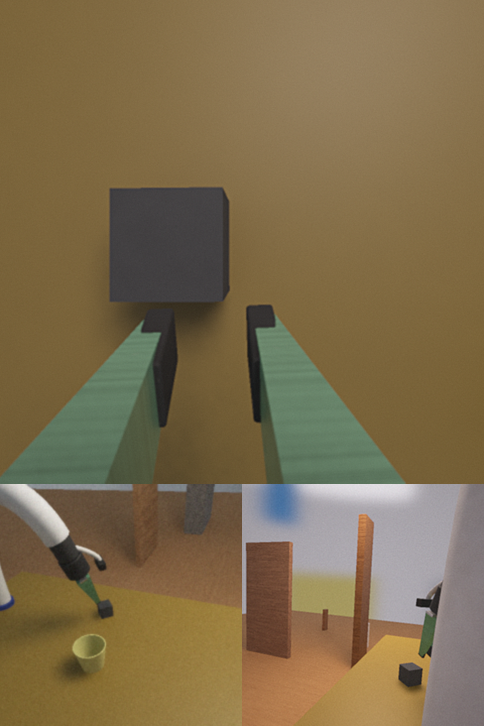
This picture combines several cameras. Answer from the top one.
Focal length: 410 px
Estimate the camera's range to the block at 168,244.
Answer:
It's 16.2cm away.
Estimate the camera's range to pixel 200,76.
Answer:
It's 21.0cm away.
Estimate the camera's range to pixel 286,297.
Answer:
It's 20.6cm away.
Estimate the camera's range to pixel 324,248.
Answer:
It's 20.6cm away.
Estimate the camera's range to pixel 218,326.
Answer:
It's 20.6cm away.
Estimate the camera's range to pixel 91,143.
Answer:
It's 21.0cm away.
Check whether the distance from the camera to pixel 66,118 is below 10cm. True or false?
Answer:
False
